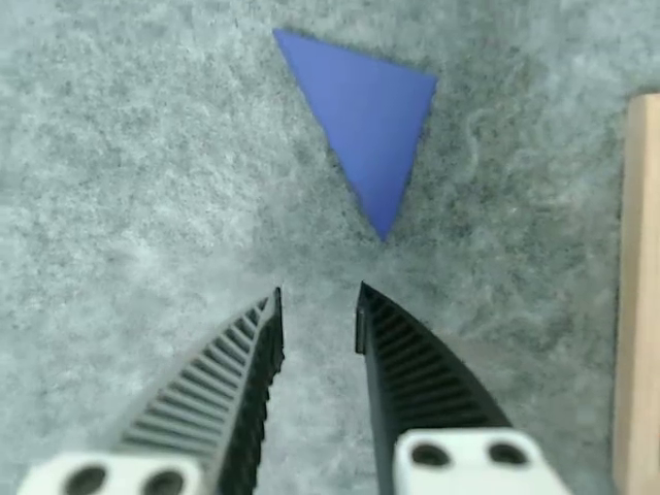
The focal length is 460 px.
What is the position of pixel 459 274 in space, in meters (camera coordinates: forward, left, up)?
(0.137, -0.038, -0.007)

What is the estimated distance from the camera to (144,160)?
0.441 feet

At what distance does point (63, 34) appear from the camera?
5.18 inches

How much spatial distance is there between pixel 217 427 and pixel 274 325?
37 millimetres

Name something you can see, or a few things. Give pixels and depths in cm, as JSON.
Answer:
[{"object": "dark blue triangle", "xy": [367, 125], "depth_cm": 12.5}]

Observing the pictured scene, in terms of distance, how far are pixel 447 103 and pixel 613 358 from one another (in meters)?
0.090

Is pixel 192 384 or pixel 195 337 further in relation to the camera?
pixel 195 337

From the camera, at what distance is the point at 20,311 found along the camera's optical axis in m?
0.141

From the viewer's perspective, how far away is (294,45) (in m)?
0.125

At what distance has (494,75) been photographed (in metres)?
0.131

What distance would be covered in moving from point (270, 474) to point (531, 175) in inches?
4.69

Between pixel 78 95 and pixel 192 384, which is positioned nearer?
pixel 192 384

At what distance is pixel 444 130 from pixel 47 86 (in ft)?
0.372

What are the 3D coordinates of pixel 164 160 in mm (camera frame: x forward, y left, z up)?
(134, 47, 26)

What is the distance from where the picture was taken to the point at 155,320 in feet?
0.460

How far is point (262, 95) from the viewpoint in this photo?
132 millimetres

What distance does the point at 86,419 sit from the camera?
0.144m
